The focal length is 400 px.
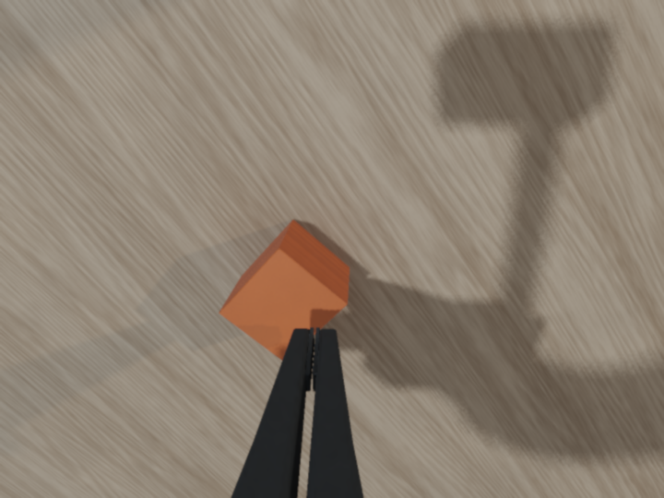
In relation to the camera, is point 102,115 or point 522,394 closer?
point 102,115

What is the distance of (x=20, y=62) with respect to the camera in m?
0.18

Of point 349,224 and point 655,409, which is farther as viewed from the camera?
point 655,409

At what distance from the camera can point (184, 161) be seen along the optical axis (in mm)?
188

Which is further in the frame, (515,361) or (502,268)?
(515,361)

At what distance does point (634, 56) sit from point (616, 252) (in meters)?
0.09

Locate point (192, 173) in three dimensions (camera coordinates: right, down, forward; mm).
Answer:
(-67, -36, 190)

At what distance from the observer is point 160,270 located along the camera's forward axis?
0.695ft

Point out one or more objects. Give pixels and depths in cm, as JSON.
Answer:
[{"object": "block", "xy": [288, 290], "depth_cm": 16.8}]

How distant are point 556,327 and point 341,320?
11.3 centimetres

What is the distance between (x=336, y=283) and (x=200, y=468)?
185mm

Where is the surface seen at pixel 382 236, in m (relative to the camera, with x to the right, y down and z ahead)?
(0.025, -0.006, 0.196)

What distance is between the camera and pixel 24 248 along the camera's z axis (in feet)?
0.70

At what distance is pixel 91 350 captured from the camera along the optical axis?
236mm

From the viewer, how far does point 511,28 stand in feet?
0.52

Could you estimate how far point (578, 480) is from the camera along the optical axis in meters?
0.25

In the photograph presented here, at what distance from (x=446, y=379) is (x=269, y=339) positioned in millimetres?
110

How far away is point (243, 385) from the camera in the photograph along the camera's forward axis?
0.24 metres
